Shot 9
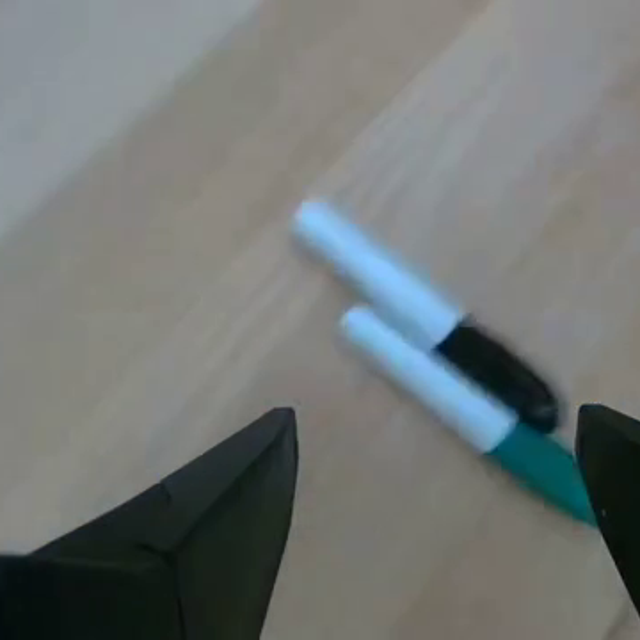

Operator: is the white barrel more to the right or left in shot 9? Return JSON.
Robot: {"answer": "right"}
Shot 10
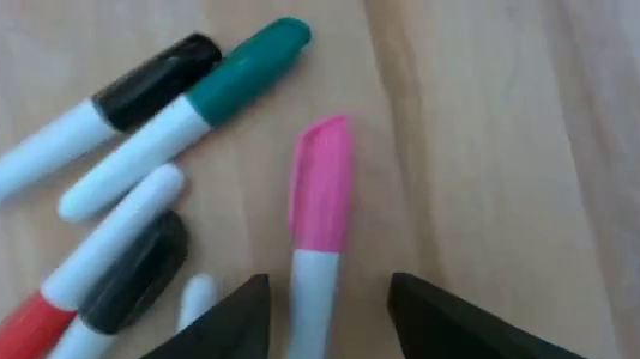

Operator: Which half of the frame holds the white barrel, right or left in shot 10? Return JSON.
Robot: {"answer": "left"}
